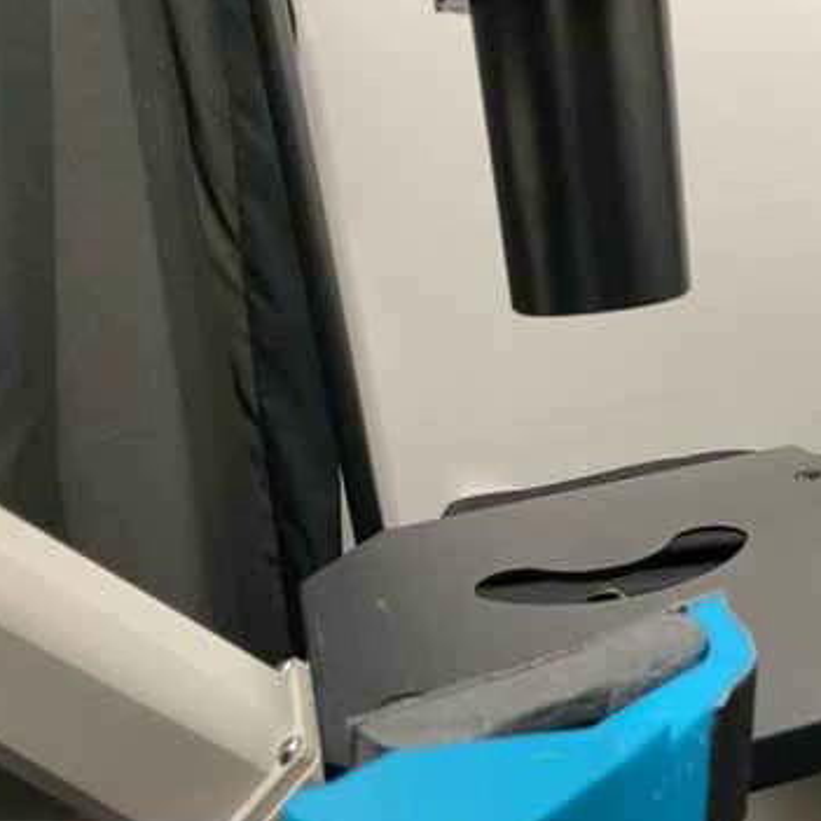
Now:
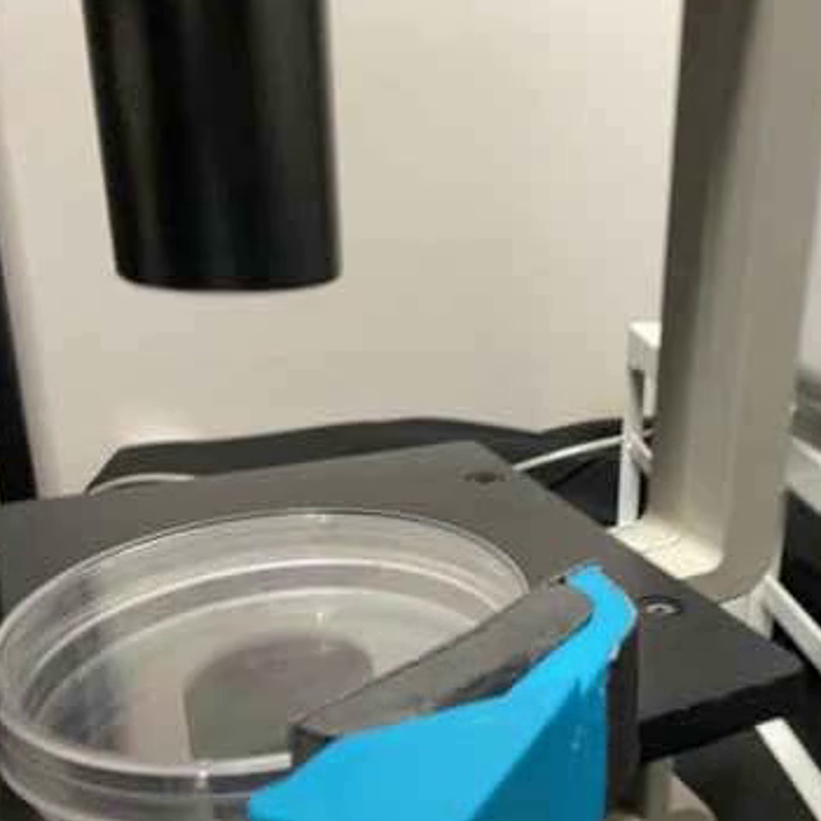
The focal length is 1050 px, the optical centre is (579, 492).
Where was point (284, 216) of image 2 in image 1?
[642, 240]
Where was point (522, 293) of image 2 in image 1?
[813, 325]
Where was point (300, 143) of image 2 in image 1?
[653, 176]
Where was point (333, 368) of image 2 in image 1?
[635, 417]
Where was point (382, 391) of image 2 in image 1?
[682, 435]
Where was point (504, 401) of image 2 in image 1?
[801, 433]
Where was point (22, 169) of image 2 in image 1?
[364, 271]
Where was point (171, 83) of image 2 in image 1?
[551, 140]
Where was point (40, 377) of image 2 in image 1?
[388, 450]
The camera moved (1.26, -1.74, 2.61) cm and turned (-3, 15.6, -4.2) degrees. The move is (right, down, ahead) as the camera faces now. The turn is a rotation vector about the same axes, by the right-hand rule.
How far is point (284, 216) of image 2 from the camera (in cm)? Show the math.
Match in image 1: (642, 240)
Lens distortion: small
With the camera's turn undone = (642, 240) rotated by (3, -15.6, 4.2) degrees = (373, 170)
Disparity in x = 373 − 284 = 89 px
Pixels from centre = 373 − 579 = -206 px
Depth = (focal length × move right − pixels from centre × move ahead) / disparity = (1050 × 1.26 − (-206) × 2.61) / 89 = (1323 − (-537.66)) / 89 = 1860.66 / 89 = 20.9 cm
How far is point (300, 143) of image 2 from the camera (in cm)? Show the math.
Match in image 1: (653, 176)
Lens distortion: small
With the camera's turn undone = (653, 176) rotated by (3, -15.6, 4.2) degrees = (389, 105)
Disparity in x = 389 − 300 = 89 px
Pixels from centre = 389 − 579 = -190 px
Depth = (focal length × move right − pixels from centre × move ahead) / disparity = (1050 × 1.26 − (-190) × 2.61) / 89 = (1323 − (-495.9)) / 89 = 1818.9 / 89 = 20.4 cm
